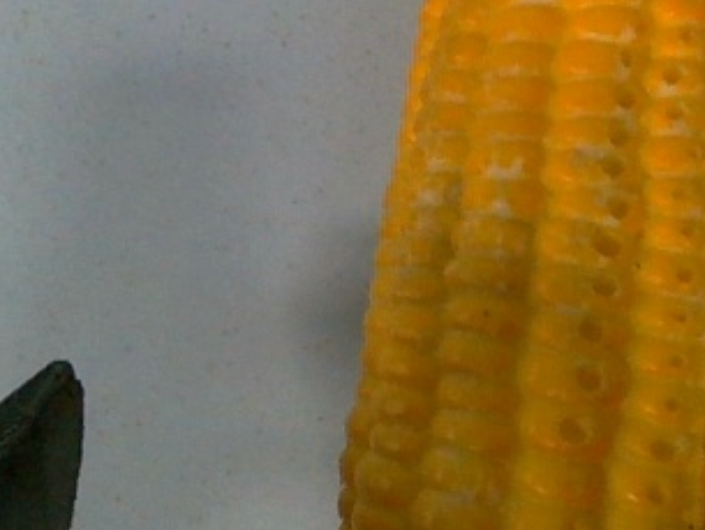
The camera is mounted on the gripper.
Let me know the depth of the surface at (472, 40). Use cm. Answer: 9.2
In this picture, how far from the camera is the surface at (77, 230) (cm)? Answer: 13.9
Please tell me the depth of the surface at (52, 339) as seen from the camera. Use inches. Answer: 5.4
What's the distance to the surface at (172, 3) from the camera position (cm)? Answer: 13.9
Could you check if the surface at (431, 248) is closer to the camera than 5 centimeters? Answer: no
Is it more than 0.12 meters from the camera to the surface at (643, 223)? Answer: no
